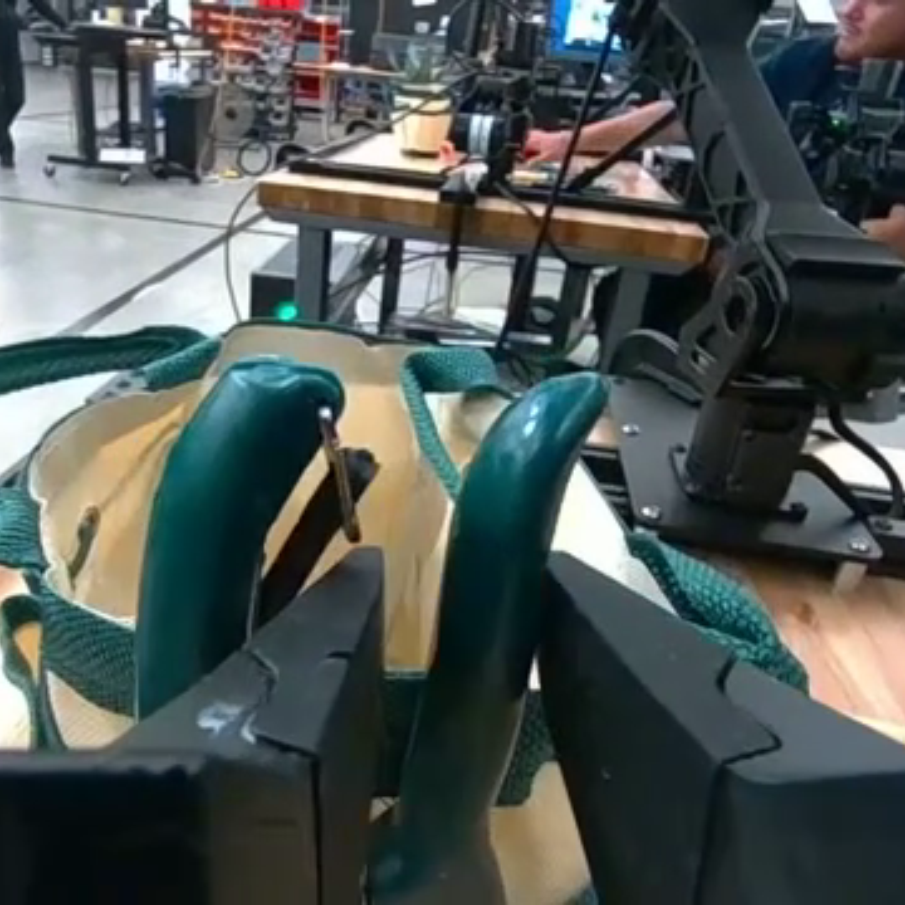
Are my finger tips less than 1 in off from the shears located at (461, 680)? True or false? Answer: True.
